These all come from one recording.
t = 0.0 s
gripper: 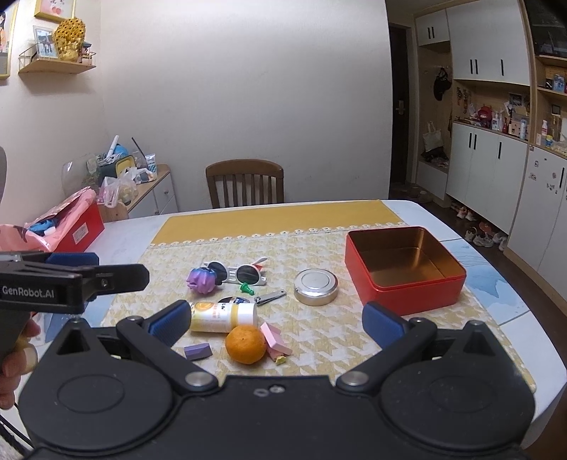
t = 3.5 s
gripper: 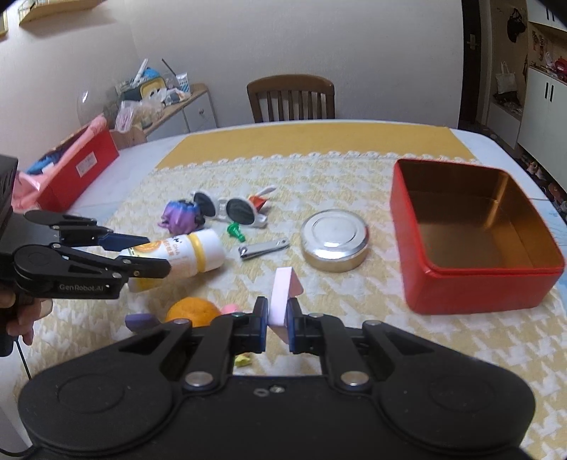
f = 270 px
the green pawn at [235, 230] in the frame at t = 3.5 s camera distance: 32.4 cm
